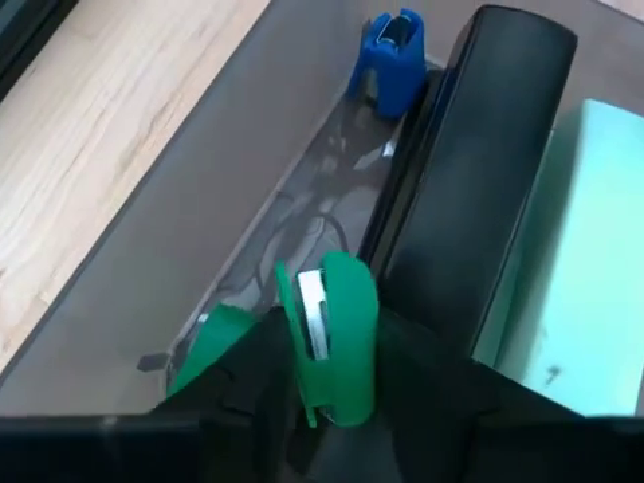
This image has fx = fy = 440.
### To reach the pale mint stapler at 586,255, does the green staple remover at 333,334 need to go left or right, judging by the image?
Right

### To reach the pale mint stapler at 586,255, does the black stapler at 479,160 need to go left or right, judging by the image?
Right

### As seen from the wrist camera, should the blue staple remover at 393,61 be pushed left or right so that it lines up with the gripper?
Left

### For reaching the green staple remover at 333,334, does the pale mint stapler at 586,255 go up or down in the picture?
Down

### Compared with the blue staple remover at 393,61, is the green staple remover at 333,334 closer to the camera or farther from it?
Closer

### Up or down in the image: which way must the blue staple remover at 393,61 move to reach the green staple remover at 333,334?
Down

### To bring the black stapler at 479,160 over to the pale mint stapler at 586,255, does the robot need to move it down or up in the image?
Down

